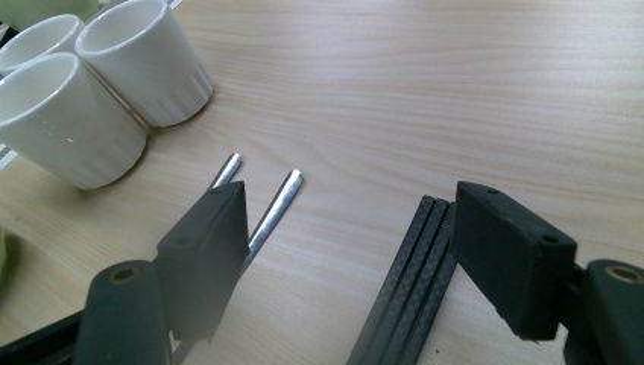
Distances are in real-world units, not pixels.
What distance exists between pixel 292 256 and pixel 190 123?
139 millimetres

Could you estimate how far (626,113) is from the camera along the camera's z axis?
164 millimetres

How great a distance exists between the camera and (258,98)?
0.790ft

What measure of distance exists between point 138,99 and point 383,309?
7.85 inches

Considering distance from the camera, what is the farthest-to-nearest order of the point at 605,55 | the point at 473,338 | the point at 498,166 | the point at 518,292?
the point at 605,55 → the point at 498,166 → the point at 473,338 → the point at 518,292

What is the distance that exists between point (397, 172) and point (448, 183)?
0.027 meters

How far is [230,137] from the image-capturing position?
224 mm

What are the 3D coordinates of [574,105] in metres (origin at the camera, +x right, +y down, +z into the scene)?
(0.134, -0.040, 0.174)

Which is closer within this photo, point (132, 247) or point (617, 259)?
point (617, 259)

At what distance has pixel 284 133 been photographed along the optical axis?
0.701 feet

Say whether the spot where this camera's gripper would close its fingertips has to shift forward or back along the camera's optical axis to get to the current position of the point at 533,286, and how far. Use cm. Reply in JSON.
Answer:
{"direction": "back", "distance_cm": 4.4}

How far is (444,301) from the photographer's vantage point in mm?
136

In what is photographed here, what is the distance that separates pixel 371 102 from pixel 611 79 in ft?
0.425

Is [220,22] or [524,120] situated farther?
[220,22]

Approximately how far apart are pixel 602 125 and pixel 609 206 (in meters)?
0.047

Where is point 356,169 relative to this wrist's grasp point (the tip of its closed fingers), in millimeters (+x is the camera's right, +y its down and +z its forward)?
(10, -13, 72)

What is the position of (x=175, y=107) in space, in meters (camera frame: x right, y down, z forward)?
(-0.102, -0.052, 0.230)

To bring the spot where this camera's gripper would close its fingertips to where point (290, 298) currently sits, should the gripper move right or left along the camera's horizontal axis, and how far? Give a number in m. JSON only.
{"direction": "left", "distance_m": 0.023}

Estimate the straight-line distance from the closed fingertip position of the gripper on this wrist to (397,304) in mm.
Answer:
56

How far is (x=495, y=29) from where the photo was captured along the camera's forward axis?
0.727 ft

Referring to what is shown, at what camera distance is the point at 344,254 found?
158 mm

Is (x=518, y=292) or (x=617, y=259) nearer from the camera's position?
(x=518, y=292)

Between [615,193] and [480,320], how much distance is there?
0.084 m

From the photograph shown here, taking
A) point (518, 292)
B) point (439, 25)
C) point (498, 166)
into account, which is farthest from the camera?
point (439, 25)

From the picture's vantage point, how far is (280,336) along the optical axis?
0.144m

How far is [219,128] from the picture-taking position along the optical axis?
0.763 feet

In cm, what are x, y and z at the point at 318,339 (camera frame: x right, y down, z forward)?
(-0.1, 6.7, 14.0)
